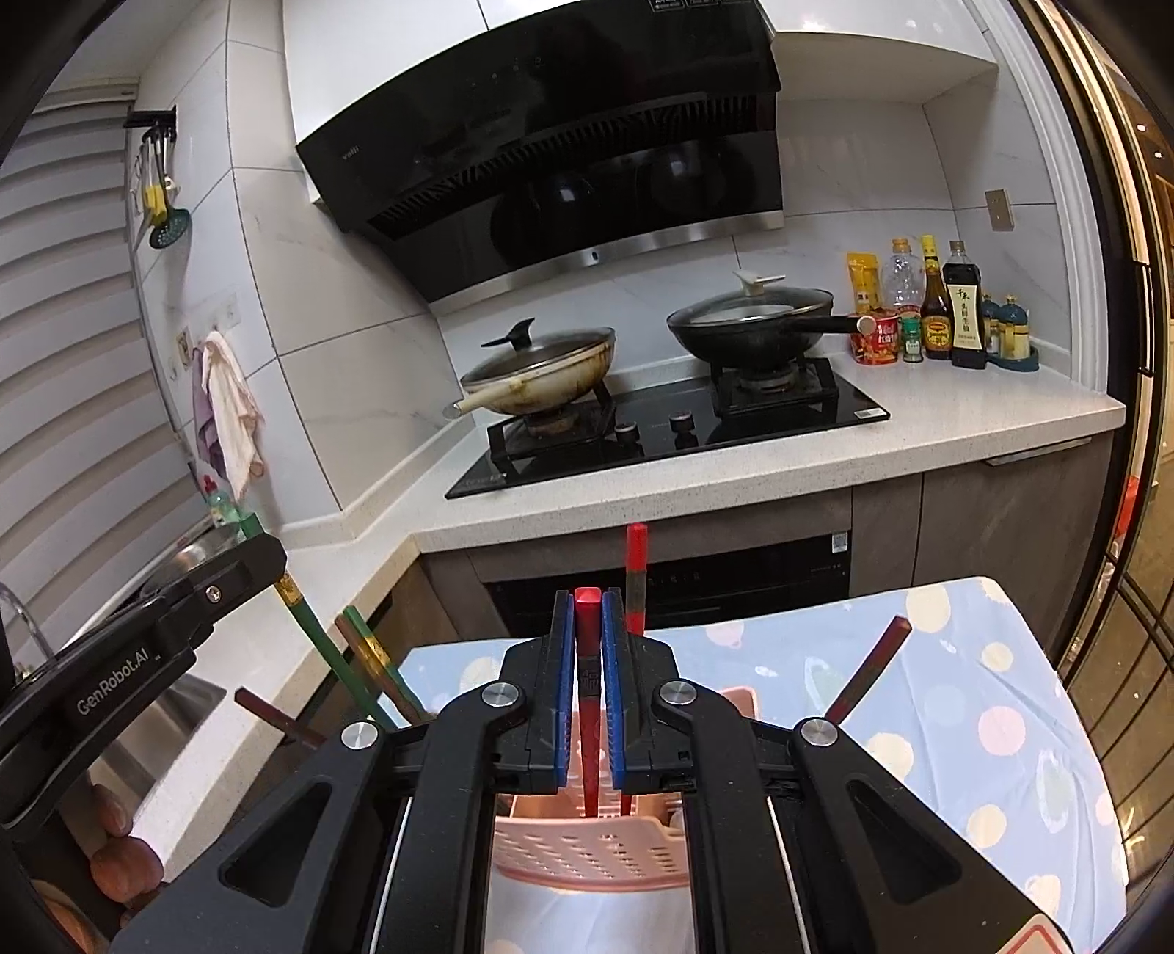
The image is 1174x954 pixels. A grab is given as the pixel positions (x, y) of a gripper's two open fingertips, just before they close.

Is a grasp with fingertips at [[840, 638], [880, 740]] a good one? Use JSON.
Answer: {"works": true}

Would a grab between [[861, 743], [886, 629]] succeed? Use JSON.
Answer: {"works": true}

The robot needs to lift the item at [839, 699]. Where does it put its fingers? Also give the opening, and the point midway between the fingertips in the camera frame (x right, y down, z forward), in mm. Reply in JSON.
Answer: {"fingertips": [[852, 655], [885, 713]], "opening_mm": 32, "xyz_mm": [108, 74, 141]}

